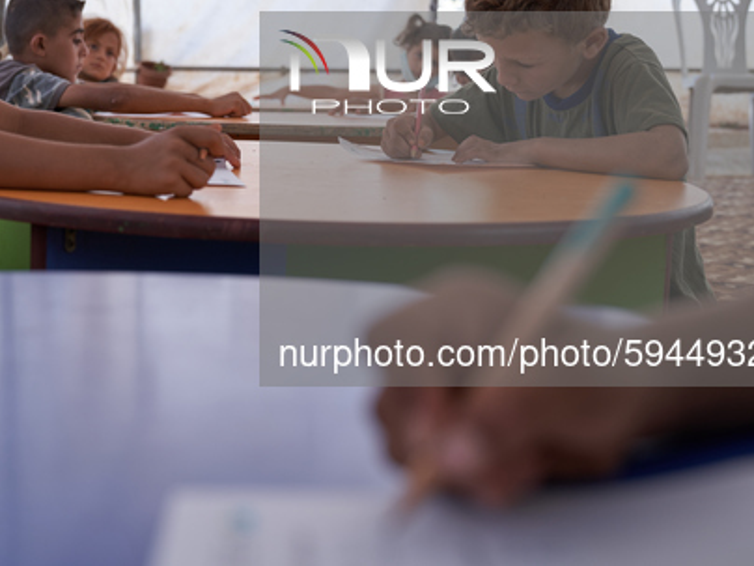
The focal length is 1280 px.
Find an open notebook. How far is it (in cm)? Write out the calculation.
Pixel: (424, 159)
Edge pixels: (340, 144), (529, 167)
Size in the image = sqrt((529 - 340)^2 + (167 - 144)^2) = 190 px
Real size ≈ 24.4 cm
Depth = focal length * real size / size in the image = 1280 * 24.4 / 190 = 164.4 cm
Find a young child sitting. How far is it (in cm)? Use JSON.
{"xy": [562, 79], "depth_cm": 171.7}
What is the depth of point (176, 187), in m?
1.27
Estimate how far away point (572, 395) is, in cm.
74.9
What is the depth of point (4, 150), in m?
1.33
